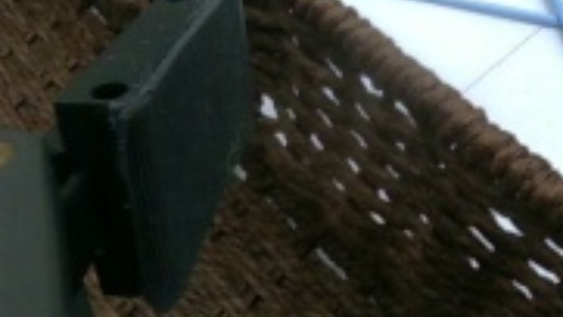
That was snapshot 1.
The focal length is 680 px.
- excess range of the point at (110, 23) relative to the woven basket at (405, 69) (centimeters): 16.0
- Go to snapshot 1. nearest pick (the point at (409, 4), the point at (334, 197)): point at (334, 197)
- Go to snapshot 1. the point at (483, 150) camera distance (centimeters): 12.6
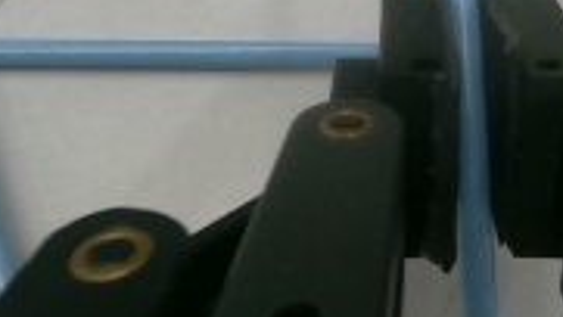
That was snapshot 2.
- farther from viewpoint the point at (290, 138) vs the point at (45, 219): point at (45, 219)
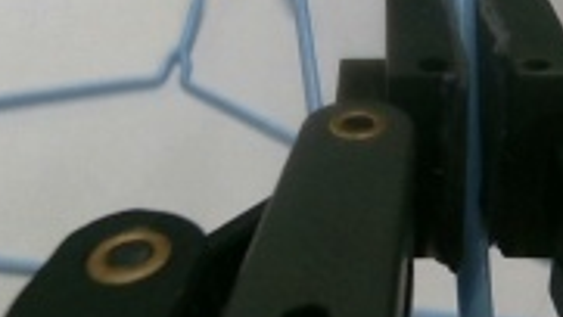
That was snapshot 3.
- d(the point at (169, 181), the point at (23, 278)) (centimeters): 6.2
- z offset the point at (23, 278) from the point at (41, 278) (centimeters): 20.5
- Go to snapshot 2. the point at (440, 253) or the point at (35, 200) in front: point at (440, 253)
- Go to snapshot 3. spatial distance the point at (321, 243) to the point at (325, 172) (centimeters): 1.1
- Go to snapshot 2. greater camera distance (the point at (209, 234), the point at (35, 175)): point at (35, 175)
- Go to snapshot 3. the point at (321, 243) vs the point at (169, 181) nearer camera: point at (321, 243)
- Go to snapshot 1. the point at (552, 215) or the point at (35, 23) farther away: point at (35, 23)
